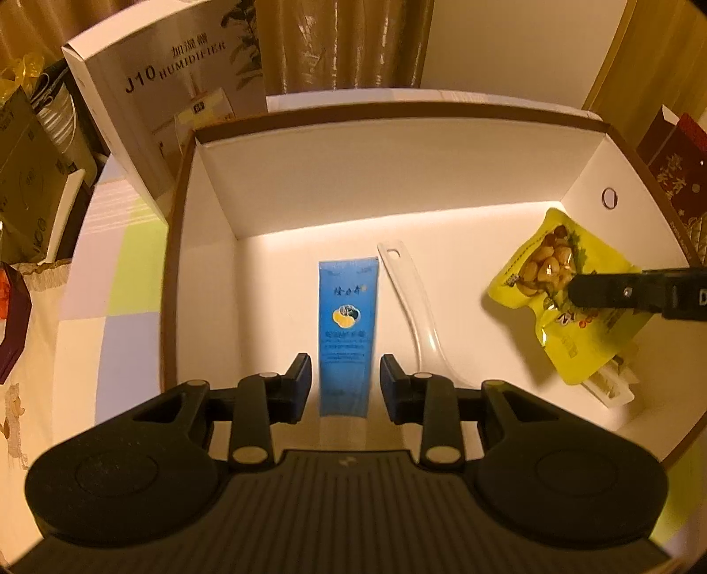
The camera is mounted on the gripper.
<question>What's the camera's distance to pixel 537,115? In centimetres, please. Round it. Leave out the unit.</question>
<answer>19</answer>
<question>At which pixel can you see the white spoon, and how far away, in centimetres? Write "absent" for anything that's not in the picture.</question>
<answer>413,305, 24 cm</answer>
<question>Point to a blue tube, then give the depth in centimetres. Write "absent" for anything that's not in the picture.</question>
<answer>348,327, 22 cm</answer>
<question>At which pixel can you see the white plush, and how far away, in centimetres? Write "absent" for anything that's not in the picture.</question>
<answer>absent</answer>
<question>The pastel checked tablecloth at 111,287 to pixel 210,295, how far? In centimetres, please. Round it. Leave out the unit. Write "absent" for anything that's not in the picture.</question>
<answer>15</answer>
